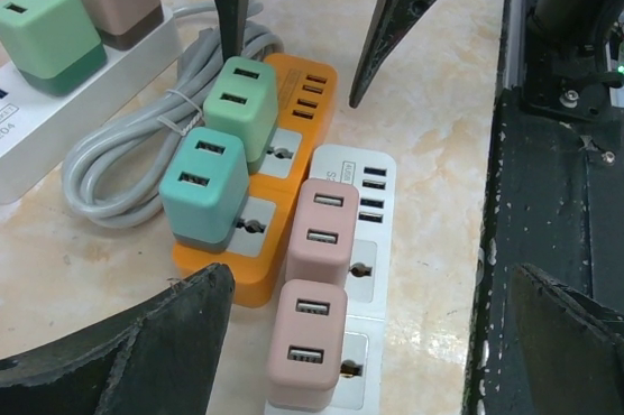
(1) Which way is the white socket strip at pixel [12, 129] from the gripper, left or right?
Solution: left
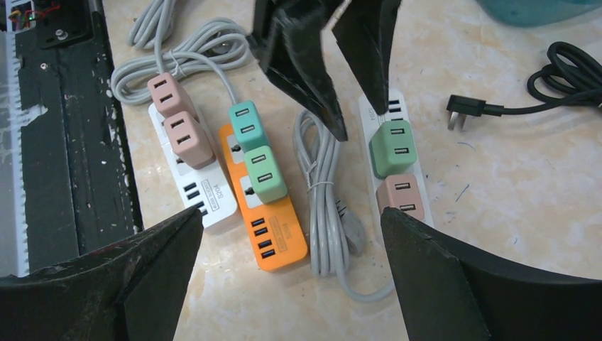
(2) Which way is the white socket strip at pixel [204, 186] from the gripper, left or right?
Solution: left
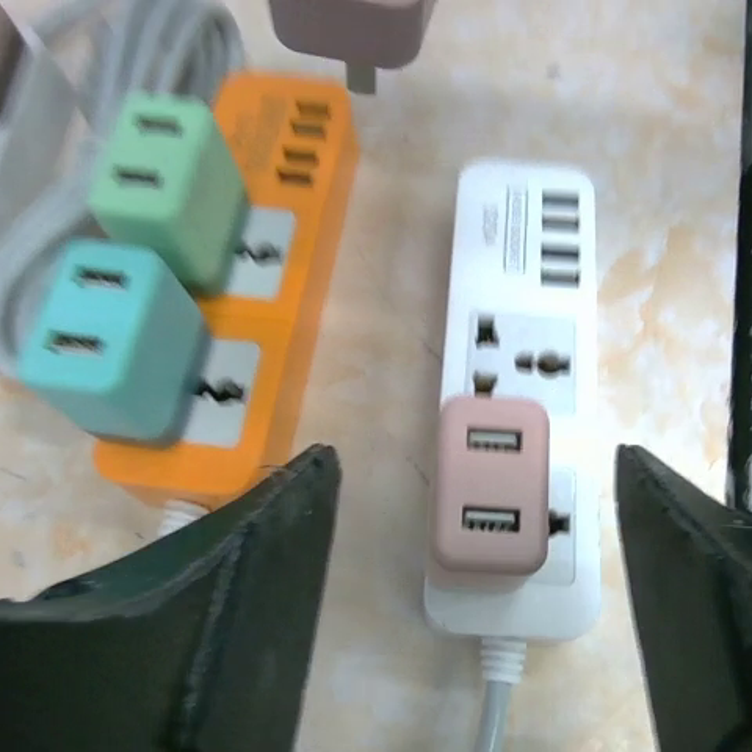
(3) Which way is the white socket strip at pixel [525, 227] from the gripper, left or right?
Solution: right
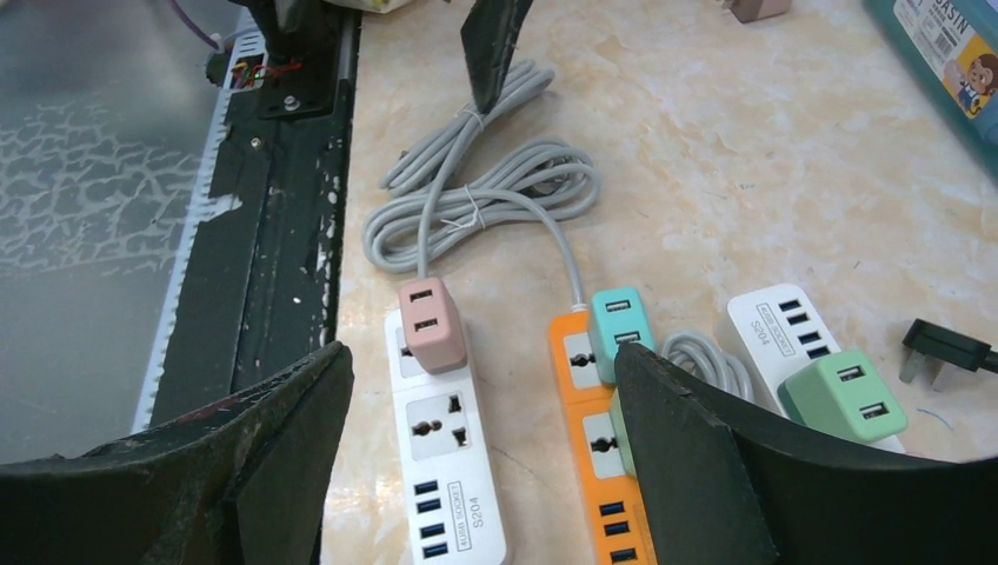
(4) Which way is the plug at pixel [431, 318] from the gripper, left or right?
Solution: left
